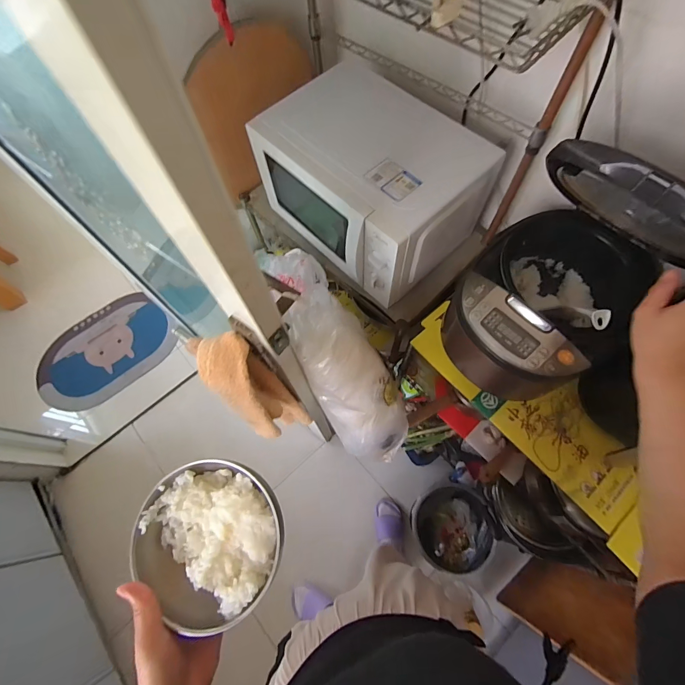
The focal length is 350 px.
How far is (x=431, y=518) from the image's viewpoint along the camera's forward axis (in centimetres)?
112.5

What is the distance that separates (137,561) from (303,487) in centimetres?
112.2

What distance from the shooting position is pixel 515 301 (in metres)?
0.559

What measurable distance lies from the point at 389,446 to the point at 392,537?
677mm

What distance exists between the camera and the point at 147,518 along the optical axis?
351mm

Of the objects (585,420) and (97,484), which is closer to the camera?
(585,420)

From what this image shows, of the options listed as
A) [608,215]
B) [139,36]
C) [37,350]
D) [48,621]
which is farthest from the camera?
[37,350]

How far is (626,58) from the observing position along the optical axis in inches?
20.92

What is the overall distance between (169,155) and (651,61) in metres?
0.695

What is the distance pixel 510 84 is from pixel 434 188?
22.4 cm

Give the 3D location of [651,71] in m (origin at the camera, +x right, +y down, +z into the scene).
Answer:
(0.454, -0.399, 0.522)

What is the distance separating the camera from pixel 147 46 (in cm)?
17.6

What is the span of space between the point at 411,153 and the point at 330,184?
6.67 inches

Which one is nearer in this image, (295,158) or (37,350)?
(295,158)

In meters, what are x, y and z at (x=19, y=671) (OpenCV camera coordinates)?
(-0.870, 0.886, 0.956)

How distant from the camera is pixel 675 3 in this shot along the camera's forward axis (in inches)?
18.31

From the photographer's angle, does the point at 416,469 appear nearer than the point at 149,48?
No

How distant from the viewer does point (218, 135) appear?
911 mm

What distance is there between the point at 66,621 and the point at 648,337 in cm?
168.0

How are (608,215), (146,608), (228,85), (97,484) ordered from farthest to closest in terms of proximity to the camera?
1. (97,484)
2. (228,85)
3. (608,215)
4. (146,608)

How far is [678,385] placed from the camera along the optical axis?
14.66 inches

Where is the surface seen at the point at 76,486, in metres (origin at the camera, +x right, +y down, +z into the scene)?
(-1.116, 0.606, 1.489)

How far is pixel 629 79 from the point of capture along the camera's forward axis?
54.4 cm
